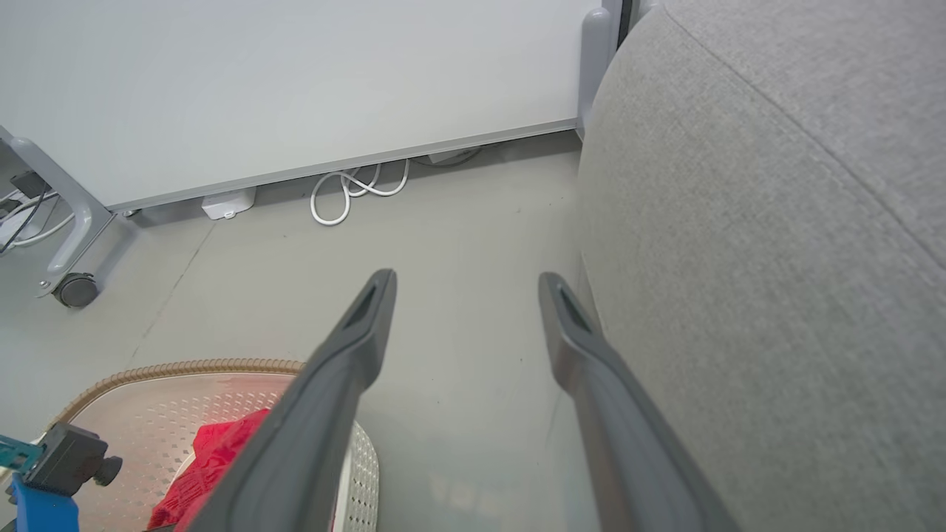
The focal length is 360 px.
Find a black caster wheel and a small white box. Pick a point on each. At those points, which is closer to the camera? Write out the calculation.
Black caster wheel: pixel (74, 289), depth ≈ 60.6 cm
Small white box: pixel (228, 204), depth ≈ 71.2 cm
Compare the depths: 60.6 < 71.2
Answer: black caster wheel
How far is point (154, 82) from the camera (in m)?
0.520
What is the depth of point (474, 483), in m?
0.367
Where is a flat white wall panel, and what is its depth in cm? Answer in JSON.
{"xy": [295, 89], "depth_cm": 54.7}
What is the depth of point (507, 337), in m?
0.465
